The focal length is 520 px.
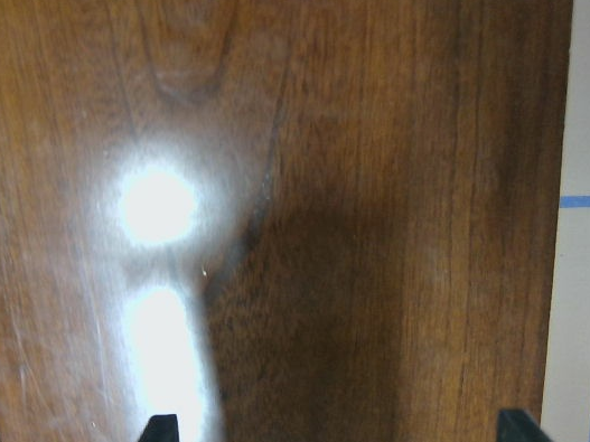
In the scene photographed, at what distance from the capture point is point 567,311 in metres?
0.460

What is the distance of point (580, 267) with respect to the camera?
1.482 ft

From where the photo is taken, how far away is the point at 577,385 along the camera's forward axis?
0.476 meters

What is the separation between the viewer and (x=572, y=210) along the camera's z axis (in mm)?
441

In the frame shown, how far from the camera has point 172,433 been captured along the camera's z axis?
0.138 meters

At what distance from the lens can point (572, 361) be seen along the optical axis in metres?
0.471

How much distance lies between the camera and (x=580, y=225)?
444mm

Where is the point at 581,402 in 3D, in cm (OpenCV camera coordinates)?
(26.9, 17.0, 47.9)

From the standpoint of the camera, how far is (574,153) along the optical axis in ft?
1.413

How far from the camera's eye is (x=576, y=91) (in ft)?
1.377
